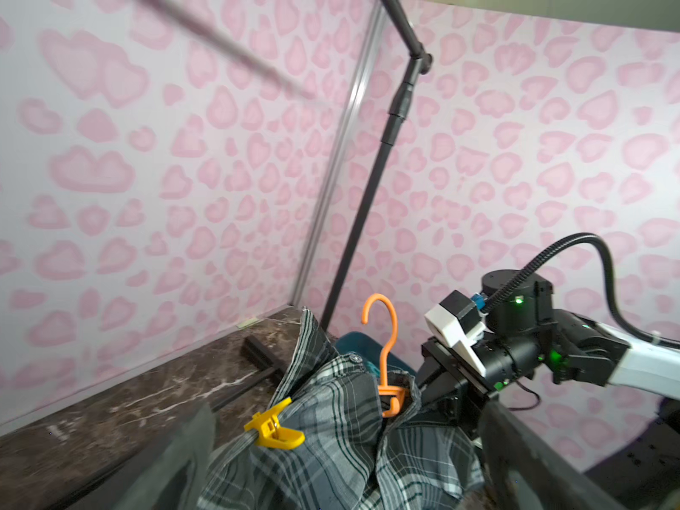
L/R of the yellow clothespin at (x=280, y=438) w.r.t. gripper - left
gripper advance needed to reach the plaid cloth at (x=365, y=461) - 79mm
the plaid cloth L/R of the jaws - right
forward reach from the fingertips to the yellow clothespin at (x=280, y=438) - 57mm
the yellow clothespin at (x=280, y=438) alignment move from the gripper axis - left 44mm, down 103mm
